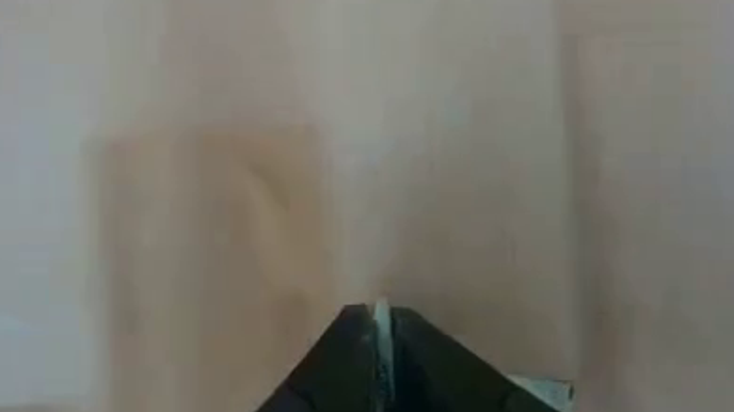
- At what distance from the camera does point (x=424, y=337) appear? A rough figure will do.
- Estimated at 4 inches.
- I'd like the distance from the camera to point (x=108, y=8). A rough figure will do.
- Maybe 4 inches.
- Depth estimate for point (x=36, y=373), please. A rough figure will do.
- 4 inches, roughly.
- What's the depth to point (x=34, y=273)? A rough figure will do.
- 4 inches, roughly.
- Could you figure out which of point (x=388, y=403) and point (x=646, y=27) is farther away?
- Looks like point (x=646, y=27).
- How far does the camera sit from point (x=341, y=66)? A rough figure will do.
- The camera is 4 inches from point (x=341, y=66).
